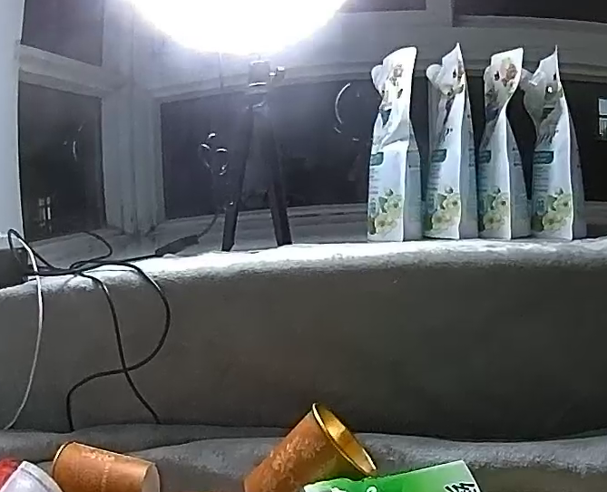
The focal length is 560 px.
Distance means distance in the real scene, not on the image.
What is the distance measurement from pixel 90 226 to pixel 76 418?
0.773 m

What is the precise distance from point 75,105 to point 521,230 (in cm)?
97.3

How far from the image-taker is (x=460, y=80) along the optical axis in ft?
1.932

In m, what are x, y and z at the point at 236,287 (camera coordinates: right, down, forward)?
(-0.057, 0.034, 0.476)

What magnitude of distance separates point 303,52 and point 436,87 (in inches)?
25.30

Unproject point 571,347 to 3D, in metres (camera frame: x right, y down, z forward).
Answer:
(0.222, 0.081, 0.424)

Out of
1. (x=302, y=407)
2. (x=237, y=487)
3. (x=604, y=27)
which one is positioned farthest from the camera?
(x=604, y=27)

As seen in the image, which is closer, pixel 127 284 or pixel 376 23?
pixel 127 284

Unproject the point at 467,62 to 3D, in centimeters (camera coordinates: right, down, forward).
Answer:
(33.1, -40.9, 113.7)

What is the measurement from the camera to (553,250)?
1.411 ft

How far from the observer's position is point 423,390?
0.452 metres

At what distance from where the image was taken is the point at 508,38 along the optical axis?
1118mm

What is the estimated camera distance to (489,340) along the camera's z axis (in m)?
0.437

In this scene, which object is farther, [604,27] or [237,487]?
[604,27]

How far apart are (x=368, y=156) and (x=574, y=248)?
33.65 inches

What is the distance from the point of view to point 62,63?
1.000m

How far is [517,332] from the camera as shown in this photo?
1.417 feet

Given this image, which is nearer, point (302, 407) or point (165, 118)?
point (302, 407)

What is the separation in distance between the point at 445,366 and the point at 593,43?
993mm

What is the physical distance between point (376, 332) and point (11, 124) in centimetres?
73.7

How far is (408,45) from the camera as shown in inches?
45.67

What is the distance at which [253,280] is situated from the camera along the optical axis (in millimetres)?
473

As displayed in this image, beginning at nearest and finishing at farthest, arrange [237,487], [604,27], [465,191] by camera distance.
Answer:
1. [237,487]
2. [465,191]
3. [604,27]
